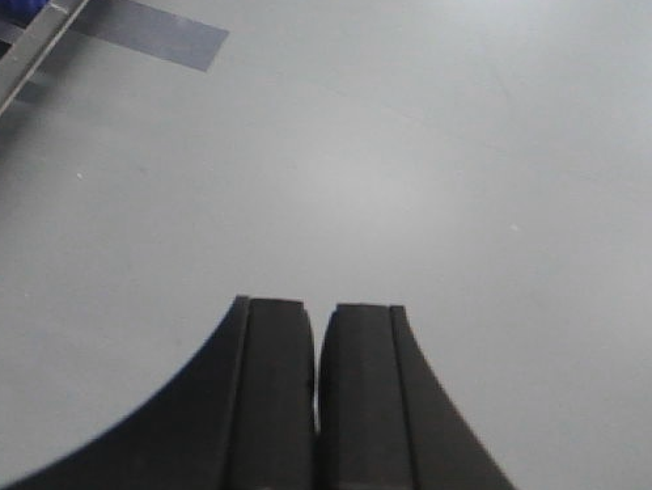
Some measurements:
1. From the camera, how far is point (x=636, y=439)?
1.18 metres
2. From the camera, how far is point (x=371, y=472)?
0.08 metres
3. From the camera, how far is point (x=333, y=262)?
1.20 metres
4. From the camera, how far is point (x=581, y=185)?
1.39 metres
